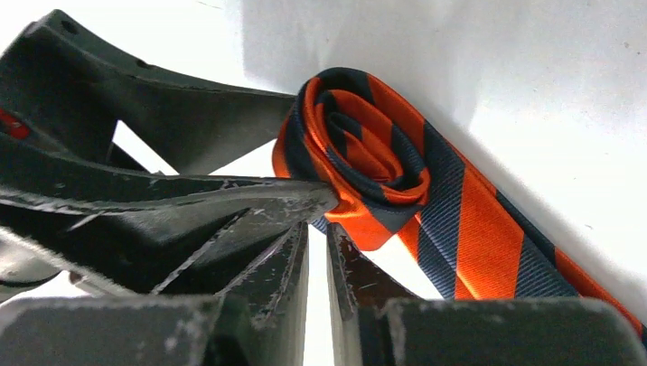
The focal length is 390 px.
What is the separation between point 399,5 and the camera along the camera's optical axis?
0.513ft

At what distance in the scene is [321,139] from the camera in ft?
0.478

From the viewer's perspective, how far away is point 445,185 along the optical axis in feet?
0.511

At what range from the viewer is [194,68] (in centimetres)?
27.6

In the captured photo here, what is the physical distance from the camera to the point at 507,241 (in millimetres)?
142

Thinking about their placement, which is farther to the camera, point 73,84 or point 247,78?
point 247,78

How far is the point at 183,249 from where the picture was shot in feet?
0.468

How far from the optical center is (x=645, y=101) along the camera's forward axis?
4.43 inches

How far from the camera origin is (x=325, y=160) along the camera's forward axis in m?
0.146

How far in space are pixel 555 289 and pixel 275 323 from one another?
0.379ft

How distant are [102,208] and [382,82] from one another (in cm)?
12.0

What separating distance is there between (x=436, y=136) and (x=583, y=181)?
0.169 ft

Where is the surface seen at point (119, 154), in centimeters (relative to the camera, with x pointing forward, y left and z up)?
(18.7, 9.9, 1.4)

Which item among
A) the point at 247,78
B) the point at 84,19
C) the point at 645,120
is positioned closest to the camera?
the point at 645,120

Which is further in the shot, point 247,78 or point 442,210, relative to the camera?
point 247,78

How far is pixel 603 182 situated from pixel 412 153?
0.065 m

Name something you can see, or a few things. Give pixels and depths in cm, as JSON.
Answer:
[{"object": "small roll", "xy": [365, 151], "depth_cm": 15.8}]

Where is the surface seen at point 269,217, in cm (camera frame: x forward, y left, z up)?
(14.7, 2.0, -1.3)
